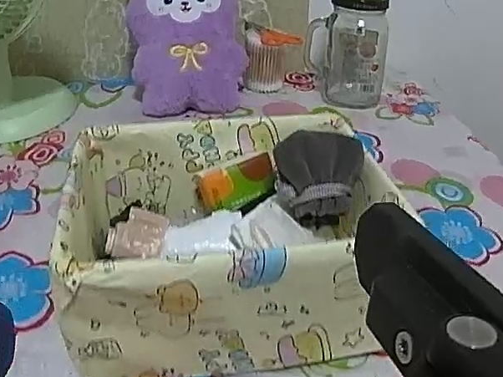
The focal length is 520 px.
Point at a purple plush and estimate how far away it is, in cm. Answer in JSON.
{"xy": [187, 33], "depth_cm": 60.1}
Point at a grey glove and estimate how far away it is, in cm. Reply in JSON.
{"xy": [316, 177], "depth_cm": 31.4}
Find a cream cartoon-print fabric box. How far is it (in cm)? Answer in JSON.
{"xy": [219, 315], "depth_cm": 25.7}
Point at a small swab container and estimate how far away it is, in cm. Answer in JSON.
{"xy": [268, 57], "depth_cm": 66.5}
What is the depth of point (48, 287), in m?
0.359
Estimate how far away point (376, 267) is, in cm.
9.9
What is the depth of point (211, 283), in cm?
24.4
